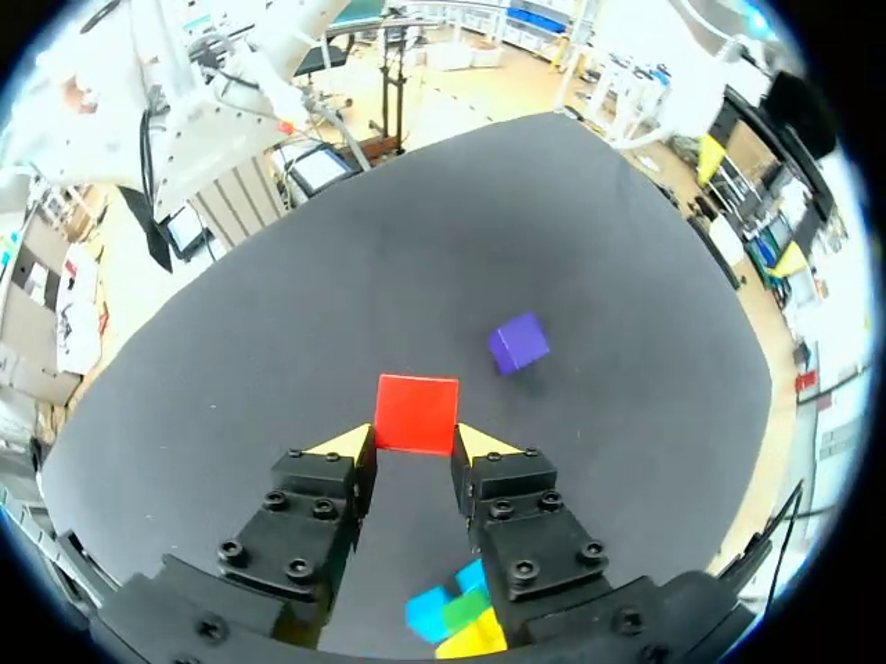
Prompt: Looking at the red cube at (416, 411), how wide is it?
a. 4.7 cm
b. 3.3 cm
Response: b

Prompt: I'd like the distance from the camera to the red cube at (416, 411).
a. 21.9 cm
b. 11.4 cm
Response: b

